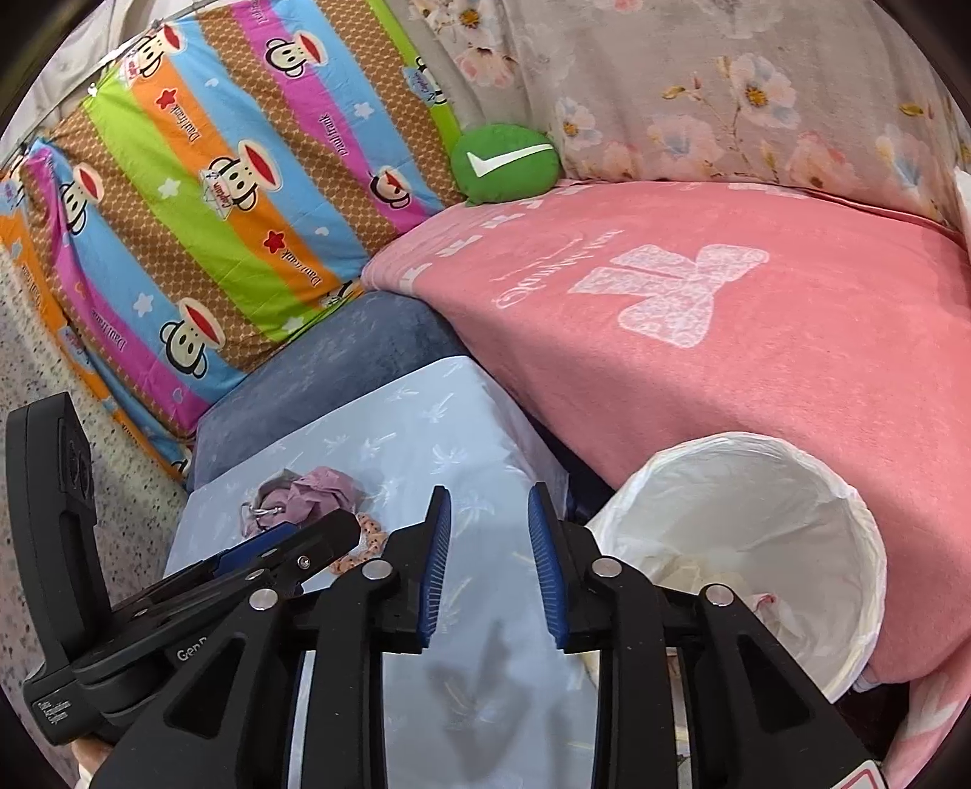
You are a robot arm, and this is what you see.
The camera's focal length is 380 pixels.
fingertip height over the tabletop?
Approx. 171mm
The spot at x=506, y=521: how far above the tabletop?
Approx. 0mm
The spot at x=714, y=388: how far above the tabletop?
Approx. 36mm
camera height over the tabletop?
Approx. 277mm
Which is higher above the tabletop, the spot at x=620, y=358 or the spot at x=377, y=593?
The spot at x=377, y=593
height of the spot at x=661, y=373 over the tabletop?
Approx. 33mm
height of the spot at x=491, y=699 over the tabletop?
Approx. 0mm
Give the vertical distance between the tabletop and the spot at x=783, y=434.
Approx. 27mm
